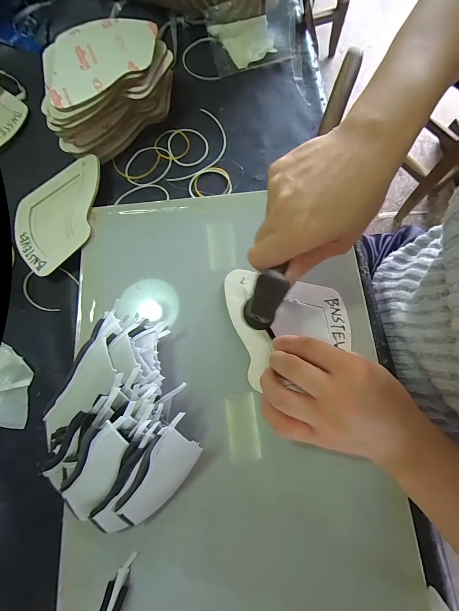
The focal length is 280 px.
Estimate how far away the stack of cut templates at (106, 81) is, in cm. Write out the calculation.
Edge pixels: (105, 18), (104, 162)
Physical size ~ 17.6 cm
Apparent size = sqrt((105 - 104)**2 + (162 - 18)**2) = 144 px
Depth = focal length * physical size / apparent size = 280 * 17.6 / 144 = 34.2 cm
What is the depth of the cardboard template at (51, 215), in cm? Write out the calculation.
Edge pixels: (15, 245), (100, 170)
Physical size ~ 13.0 cm
Apparent size = sqrt((100 - 15)**2 + (245 - 170)**2) = 113 px
Depth = focal length * physical size / apparent size = 280 * 13.0 / 113 = 32.2 cm
